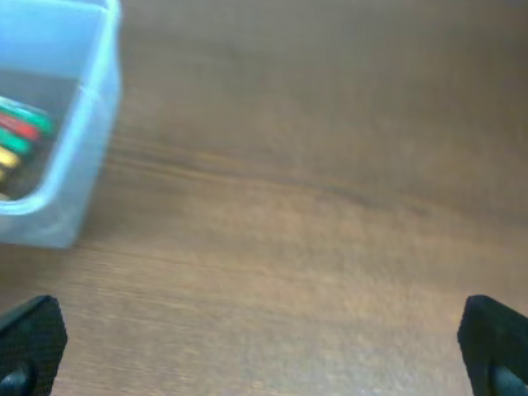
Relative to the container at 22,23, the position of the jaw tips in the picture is lower.
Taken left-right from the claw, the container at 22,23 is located 0.19 metres to the left.
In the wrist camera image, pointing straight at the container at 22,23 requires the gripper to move up.
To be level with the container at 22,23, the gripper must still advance 0.28 metres.
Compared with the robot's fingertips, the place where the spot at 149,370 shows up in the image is lower.
